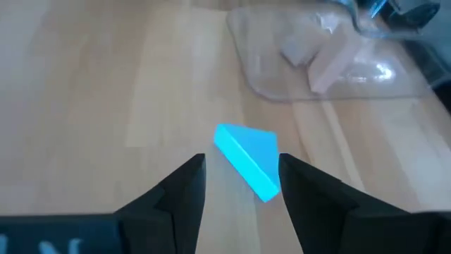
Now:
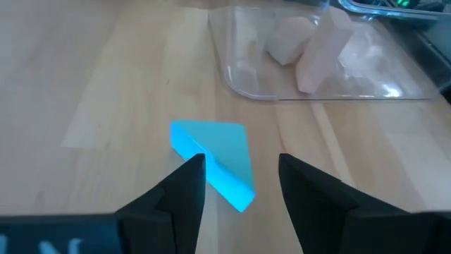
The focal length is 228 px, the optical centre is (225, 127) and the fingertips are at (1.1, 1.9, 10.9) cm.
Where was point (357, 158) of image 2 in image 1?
[361, 150]
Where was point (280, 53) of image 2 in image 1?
[293, 55]
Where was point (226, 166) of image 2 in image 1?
[258, 163]
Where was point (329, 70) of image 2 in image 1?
[339, 75]
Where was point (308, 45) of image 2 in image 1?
[320, 51]
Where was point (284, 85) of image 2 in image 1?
[298, 85]
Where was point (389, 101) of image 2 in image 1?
[387, 98]
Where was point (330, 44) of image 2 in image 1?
[341, 55]
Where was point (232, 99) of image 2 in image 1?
[256, 99]
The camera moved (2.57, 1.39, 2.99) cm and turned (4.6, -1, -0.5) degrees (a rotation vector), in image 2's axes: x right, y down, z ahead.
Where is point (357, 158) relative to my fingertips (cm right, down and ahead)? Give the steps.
In image 1: (361, 150)
Lens distortion: small
Without the rotation = (361, 150) rotated by (-4.6, 1, 0.5) degrees = (368, 170)
Shift in y = 170 − 158 = 12 px
Pixels from centre = 170 − 127 = 43 px
Depth = (focal length × move down − pixels from centre × move ahead) / shift = (228 × 1.39 − 43 × 2.99) / 12 = (316.92 − 128.57) / 12 = 188.35 / 12 = 15.7 cm
Right of the camera = (x − centre x) × depth / focal length = (357 − 225) × 15.7 / 228 = 9.1 cm
Down from the camera = (y − centre y) × depth / focal length = (158 − 127) × 15.7 / 228 = 2.1 cm
From the fingertips = (right, down, depth) − fingertips = (9.1, 2.1, 15.7) − (1.1, 1.9, 10.9) = (8.0, 0.2, 4.8) cm
Between the fingers? no
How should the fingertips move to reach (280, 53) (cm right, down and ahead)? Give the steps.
In image 1: (293, 55)
Lens distortion: small
Without the rotation = (293, 55) rotated by (-4.6, 1, 0.5) degrees = (296, 75)
Shift in y = 75 − 53 = 22 px
Pixels from centre = 75 − 127 = -52 px
Depth = (focal length × move down − pixels from centre × move ahead) / shift = (228 × 1.39 − (-52) × 2.99) / 22 = (316.92 − (-155.48)) / 22 = 472.4 / 22 = 21.5 cm
Right of the camera = (x − centre x) × depth / focal length = (280 − 225) × 21.5 / 228 = 5.2 cm
Down from the camera = (y − centre y) × depth / focal length = (53 − 127) × 21.5 / 228 = -7.0 cm
From the fingertips = (right, down, depth) − fingertips = (5.2, -7.0, 21.5) − (1.1, 1.9, 10.9) = (4.1, -8.9, 10.6) cm
Between the fingers? no
